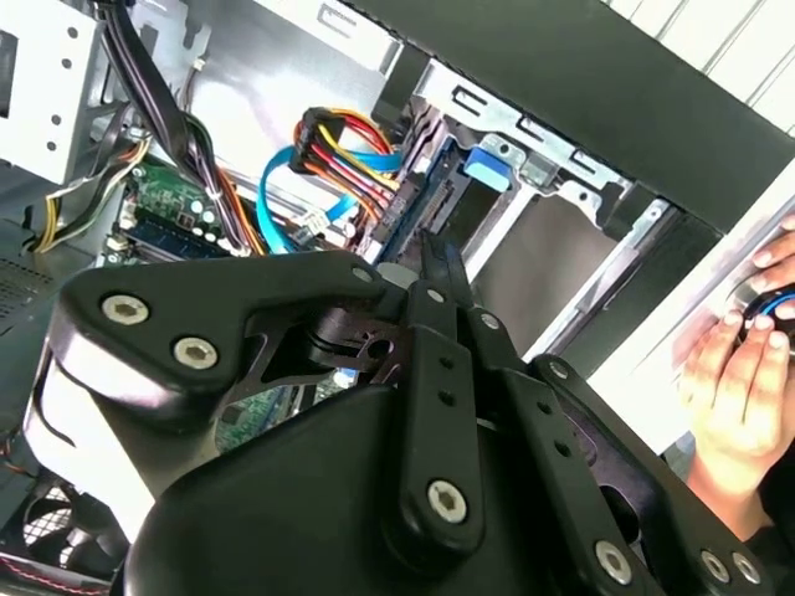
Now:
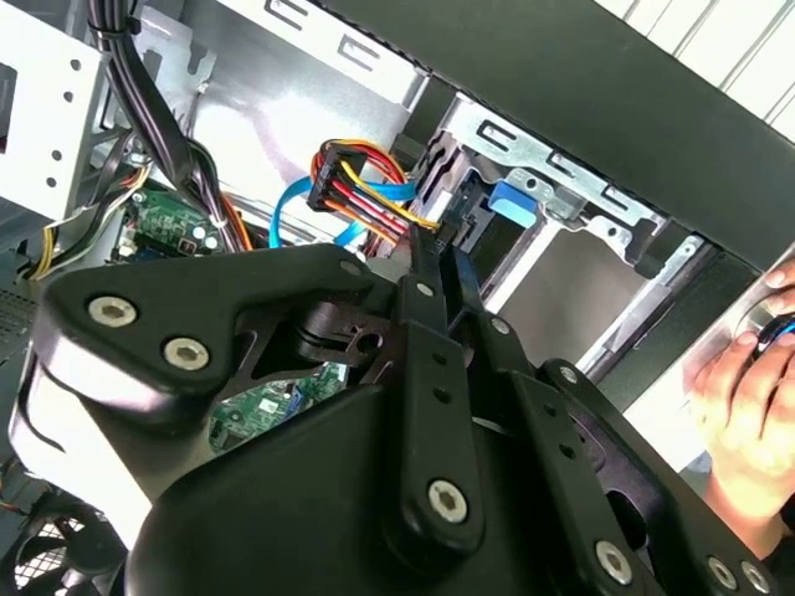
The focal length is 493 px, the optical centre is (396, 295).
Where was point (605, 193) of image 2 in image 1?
[573, 157]
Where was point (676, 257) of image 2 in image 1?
[643, 221]
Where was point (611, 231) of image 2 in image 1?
[582, 196]
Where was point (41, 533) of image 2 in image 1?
[48, 496]
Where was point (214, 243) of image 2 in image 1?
[211, 218]
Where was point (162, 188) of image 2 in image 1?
[160, 163]
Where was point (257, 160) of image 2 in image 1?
[253, 137]
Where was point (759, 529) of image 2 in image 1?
[740, 506]
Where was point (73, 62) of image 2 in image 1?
[70, 30]
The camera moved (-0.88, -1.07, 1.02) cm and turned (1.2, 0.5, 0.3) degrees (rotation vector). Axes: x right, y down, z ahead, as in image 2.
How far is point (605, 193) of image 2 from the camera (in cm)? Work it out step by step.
In image 1: (573, 157)
Lens distortion: small
With the camera's turn undone = (573, 157) rotated by (-1.2, -0.5, -0.3) degrees = (566, 168)
Disparity in x = 566 - 605 = -39 px
Pixels from centre = 566 - 396 = 170 px
Depth = (focal length × move right - pixels from centre × move ahead) / disparity = (493 × (-0.88) - 170 × 1.02) / (-39) = (-433.84 - 173.4) / (-39) = -607.24 / (-39) = 15.6 cm
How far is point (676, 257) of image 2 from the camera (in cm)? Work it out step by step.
In image 1: (643, 221)
Lens distortion: small
With the camera's turn undone = (643, 221) rotated by (-1.2, -0.5, -0.3) degrees = (637, 231)
Disparity in x = 637 - 676 = -39 px
Pixels from centre = 637 - 396 = 241 px
Depth = (focal length × move right - pixels from centre × move ahead) / disparity = (493 × (-0.88) - 241 × 1.02) / (-39) = (-433.84 - 245.82) / (-39) = -679.66 / (-39) = 17.4 cm
